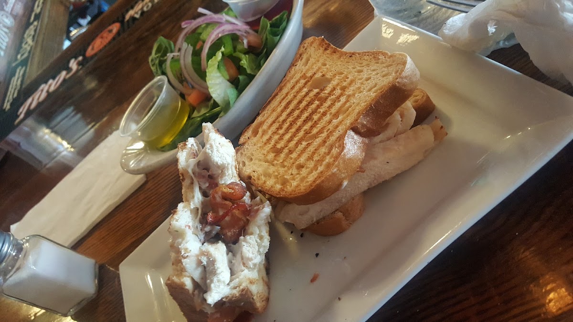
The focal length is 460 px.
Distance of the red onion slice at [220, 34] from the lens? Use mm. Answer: 367
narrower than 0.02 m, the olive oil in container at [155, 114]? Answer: No
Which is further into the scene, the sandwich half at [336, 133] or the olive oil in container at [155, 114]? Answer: olive oil in container
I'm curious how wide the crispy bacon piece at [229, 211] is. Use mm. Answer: 26
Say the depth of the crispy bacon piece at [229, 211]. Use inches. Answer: 10.7
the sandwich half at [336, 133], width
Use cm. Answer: 8.8
